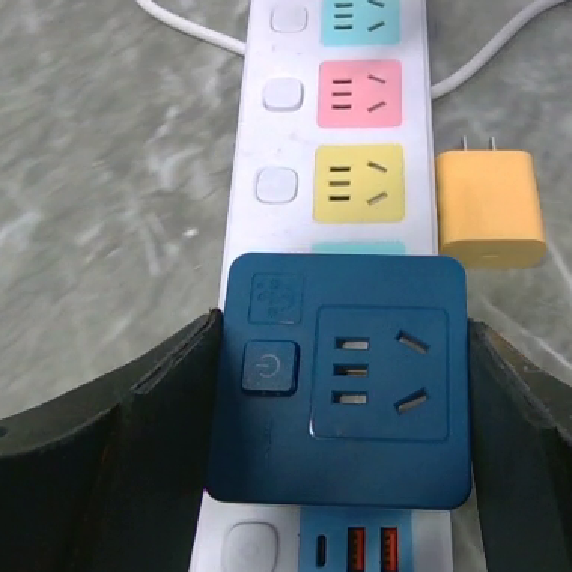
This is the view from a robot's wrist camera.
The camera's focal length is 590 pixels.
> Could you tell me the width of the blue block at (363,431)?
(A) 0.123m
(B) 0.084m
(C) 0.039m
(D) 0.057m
(D)
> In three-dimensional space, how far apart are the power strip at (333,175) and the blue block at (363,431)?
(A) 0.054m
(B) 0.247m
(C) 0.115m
(C)
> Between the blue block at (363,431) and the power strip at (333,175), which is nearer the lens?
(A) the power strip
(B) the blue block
(B)
